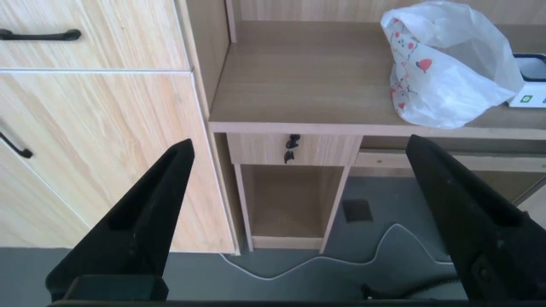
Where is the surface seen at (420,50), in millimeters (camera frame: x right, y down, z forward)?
(249, -181, 475)

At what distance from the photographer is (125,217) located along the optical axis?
0.293 ft

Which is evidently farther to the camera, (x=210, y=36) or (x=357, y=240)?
(x=357, y=240)

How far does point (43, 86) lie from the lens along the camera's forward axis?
1.498ft

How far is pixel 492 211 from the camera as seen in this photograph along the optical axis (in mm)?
89

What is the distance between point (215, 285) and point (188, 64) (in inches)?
28.75

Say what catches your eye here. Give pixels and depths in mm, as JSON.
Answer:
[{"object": "open cubby", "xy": [290, 205], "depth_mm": 973}, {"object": "bag", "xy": [444, 63], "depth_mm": 453}]

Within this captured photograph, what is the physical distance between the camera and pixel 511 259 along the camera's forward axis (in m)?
0.073

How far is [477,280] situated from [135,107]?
0.512 meters

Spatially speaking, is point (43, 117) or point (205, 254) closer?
point (43, 117)

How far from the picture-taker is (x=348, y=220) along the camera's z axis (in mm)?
1045

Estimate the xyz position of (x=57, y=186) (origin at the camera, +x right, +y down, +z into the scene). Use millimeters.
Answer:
(-495, 64, 654)

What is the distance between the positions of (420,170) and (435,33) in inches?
24.98

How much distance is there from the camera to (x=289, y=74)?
1.981 ft

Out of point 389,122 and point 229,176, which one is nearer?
point 389,122

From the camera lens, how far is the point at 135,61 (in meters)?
0.424

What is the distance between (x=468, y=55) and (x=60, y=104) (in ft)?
2.484

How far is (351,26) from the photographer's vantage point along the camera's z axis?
74.6 centimetres
